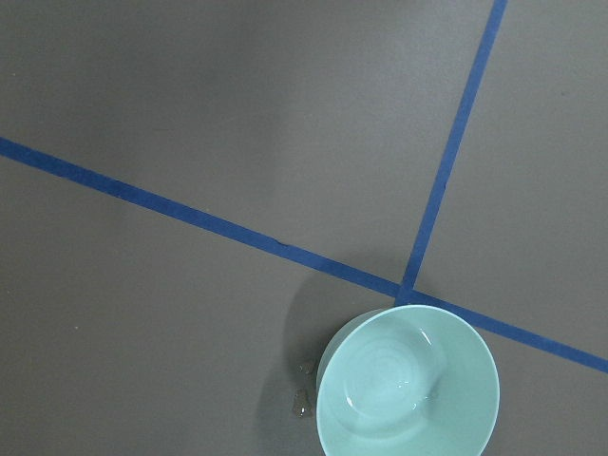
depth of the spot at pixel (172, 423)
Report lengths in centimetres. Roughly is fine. About 28 centimetres.
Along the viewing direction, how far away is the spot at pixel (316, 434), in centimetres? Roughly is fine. About 30 centimetres.
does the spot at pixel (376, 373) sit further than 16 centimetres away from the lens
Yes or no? Yes.
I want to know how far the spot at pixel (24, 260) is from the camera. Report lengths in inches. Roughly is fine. About 10 inches.
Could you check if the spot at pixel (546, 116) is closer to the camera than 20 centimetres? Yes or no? No.
